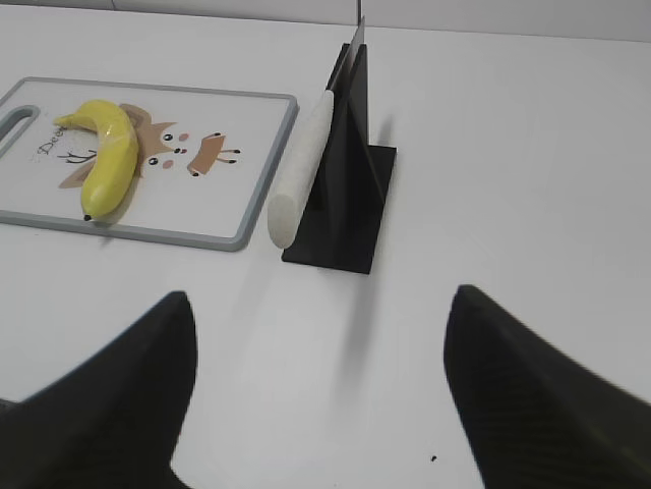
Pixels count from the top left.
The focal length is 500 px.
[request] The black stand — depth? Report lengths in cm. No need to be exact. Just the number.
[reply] 44
